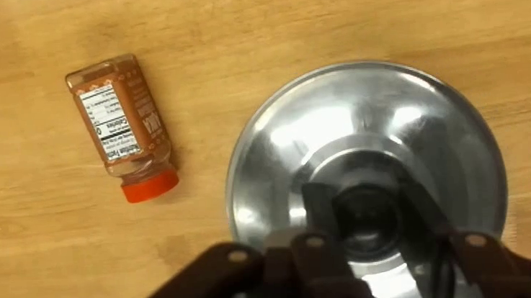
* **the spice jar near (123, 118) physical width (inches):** 2
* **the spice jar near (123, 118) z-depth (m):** 0.38
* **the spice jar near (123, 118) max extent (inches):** 4
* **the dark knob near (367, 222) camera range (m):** 0.17
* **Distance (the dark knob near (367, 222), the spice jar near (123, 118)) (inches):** 10
